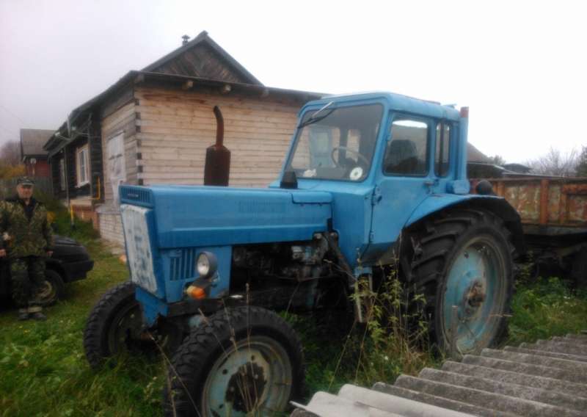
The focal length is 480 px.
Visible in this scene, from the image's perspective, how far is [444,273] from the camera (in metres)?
3.73

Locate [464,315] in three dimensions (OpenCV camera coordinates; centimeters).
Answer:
(152, 95, 421)

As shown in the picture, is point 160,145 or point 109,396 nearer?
point 109,396

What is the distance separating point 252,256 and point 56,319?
3.63 m

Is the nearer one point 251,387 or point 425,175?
point 251,387

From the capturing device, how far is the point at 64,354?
426cm

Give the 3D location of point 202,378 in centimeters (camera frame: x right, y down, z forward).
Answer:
(-50, 93, 260)

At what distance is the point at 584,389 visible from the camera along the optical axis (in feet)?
7.90

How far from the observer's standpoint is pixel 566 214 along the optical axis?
20.5 ft

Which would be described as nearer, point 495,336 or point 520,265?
point 495,336

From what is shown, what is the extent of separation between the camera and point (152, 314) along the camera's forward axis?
3.18 meters

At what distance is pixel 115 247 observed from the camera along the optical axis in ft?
36.5

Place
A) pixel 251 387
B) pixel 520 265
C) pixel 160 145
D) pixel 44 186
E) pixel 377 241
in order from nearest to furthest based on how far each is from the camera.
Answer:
pixel 251 387 < pixel 377 241 < pixel 520 265 < pixel 160 145 < pixel 44 186

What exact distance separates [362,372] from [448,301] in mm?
1145

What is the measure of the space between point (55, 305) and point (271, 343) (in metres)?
4.83

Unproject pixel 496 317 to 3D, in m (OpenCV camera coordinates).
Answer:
(1.89, 1.02, 4.44)

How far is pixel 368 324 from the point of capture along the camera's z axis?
10.8ft

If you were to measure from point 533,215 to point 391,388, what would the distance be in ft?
16.7

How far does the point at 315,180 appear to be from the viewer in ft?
13.0

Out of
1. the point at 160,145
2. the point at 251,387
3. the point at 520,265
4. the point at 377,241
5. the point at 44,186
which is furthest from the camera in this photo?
the point at 44,186

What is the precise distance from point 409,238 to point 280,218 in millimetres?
1186

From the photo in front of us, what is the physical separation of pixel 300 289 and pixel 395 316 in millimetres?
753

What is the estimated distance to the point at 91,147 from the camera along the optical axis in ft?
41.6
